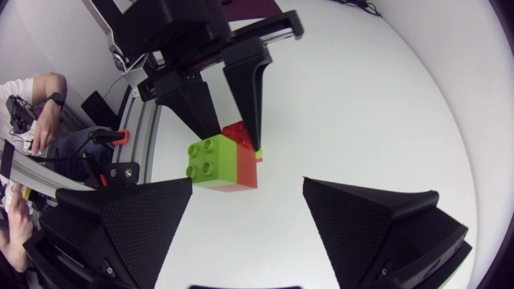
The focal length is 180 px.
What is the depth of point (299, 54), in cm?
42.1
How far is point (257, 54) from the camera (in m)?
0.114
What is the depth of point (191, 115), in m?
0.145
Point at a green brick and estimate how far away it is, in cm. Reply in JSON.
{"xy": [211, 171], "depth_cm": 11.0}
